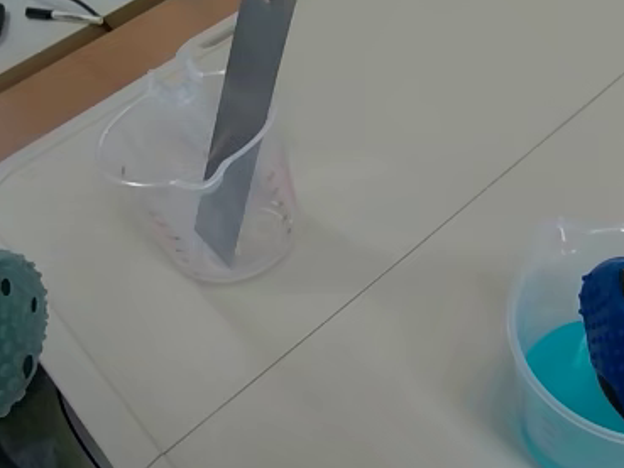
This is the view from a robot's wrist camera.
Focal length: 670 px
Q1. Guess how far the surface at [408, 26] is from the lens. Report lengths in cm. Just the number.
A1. 50.1

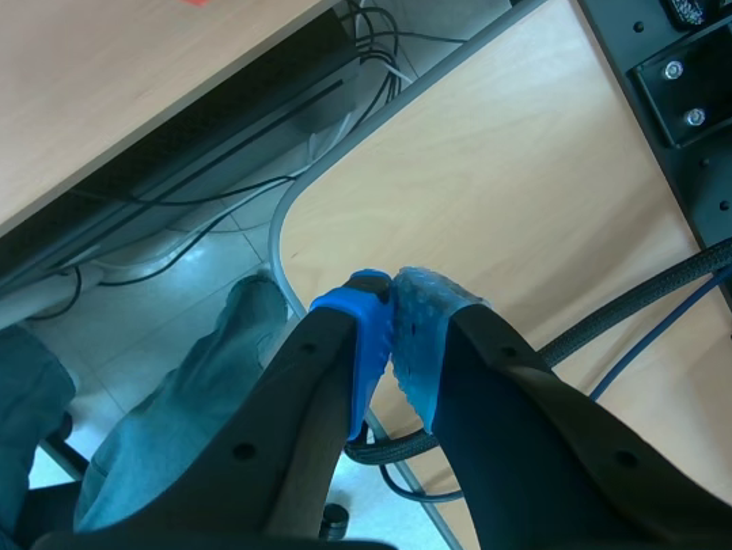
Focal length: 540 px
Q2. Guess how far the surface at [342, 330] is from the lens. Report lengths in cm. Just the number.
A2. 9.9

